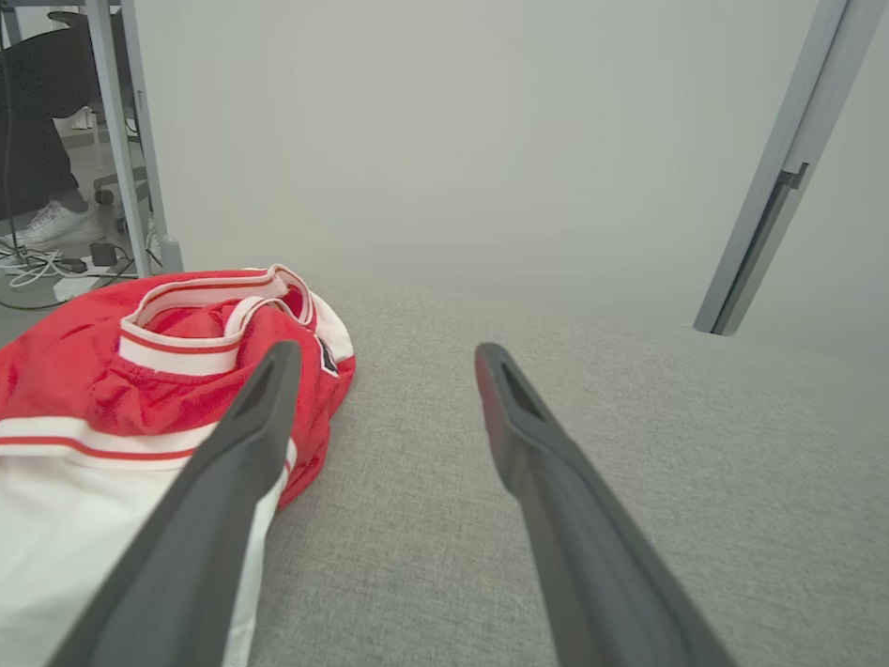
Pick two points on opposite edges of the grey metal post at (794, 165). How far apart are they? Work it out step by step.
Actual size ≈ 7.1 cm
Edge pixels: (763, 153), (812, 173)
Apparent size = sqrt((812 - 763)^2 + (173 - 153)^2) = 53 px
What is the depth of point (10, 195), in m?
1.331
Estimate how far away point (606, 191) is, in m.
0.679
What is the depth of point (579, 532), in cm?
6.2
